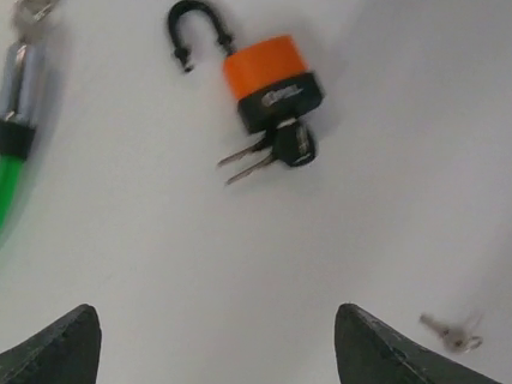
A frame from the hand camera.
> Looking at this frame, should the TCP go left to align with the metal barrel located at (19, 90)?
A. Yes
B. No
A.
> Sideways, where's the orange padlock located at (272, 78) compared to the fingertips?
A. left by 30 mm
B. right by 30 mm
B.
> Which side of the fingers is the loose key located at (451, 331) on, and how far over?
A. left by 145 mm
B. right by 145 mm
B.
